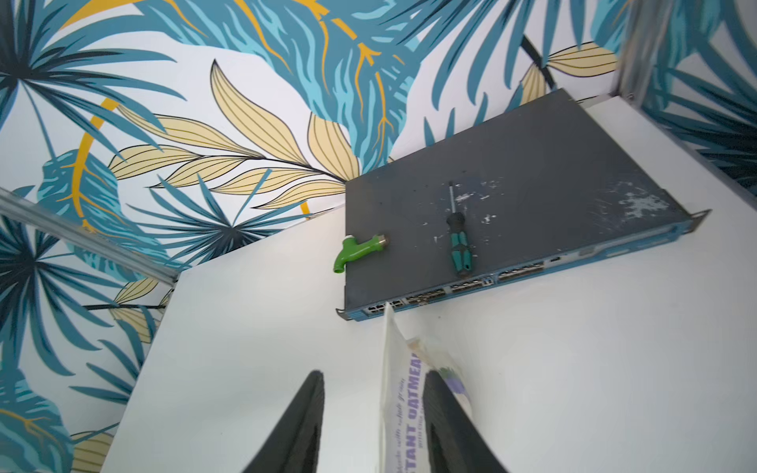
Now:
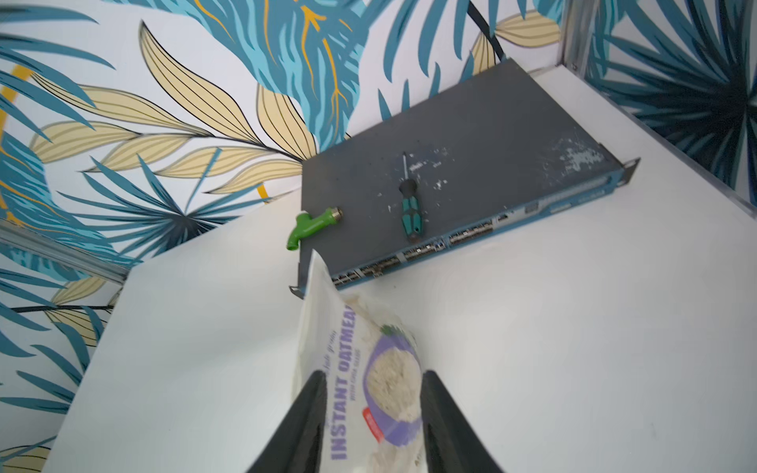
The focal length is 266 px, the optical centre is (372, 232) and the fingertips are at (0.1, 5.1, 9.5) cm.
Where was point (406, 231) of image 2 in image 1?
[455, 267]
